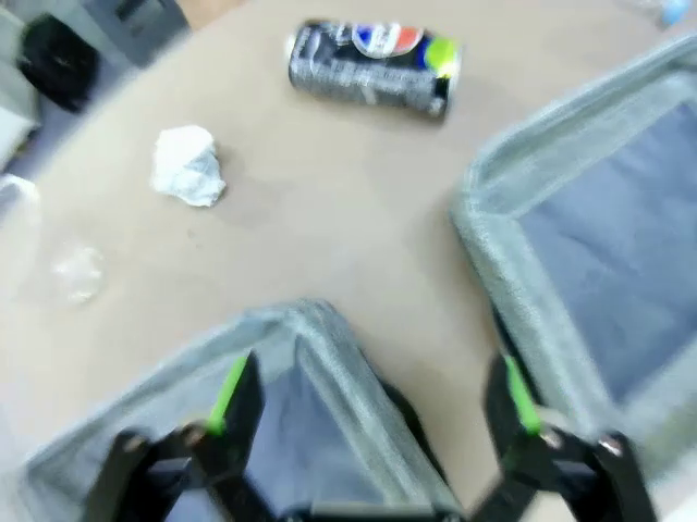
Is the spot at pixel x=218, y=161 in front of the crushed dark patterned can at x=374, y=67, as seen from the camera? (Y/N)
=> N
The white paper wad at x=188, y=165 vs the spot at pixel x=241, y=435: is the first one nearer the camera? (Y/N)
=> N
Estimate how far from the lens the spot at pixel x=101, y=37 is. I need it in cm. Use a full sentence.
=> The range from the camera to the spot at pixel x=101, y=37 is 130.5 centimetres.
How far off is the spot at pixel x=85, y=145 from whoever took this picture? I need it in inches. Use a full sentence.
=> The spot at pixel x=85, y=145 is at a depth of 12.1 inches.
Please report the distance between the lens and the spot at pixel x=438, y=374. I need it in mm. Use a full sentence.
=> From where the picture was taken, the spot at pixel x=438, y=374 is about 246 millimetres away.
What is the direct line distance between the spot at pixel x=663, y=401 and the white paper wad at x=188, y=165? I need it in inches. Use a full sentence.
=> distance from the spot at pixel x=663, y=401 to the white paper wad at x=188, y=165 is roughly 14.8 inches
